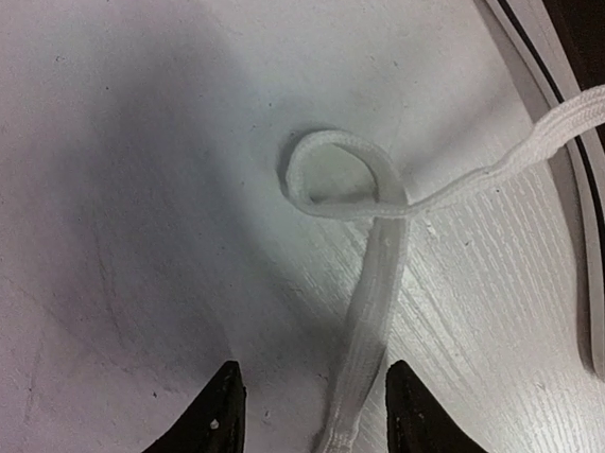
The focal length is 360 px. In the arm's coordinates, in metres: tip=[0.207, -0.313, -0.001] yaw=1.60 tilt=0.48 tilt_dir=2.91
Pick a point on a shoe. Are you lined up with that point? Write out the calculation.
Shoe: at (582, 7)
Going straight down, the gripper lands at: (319, 369)
Offset right in the image ≈ 0.070 m
Offset up in the image ≈ 0.101 m
Image right, in the arm's axes = (cos(yaw), sin(yaw)) = (cos(1.60), sin(1.60)) = (-0.029, 1.000)
Image up, in the arm's axes = (-sin(yaw), cos(yaw)) = (-1.000, -0.029)
Move = offset right × image right + offset up × image up = 0.070 × (-0.029, 1.000) + 0.101 × (-1.000, -0.029) = (-0.103, 0.067) m
Goal = tip + move = (0.207, -0.313) + (-0.103, 0.067) = (0.104, -0.246) m
Distance to move = √((-0.103)² + 0.067²) = 0.123 m
Lined up (within 0.02 m)? 0.123 ≥ 0.02, so no
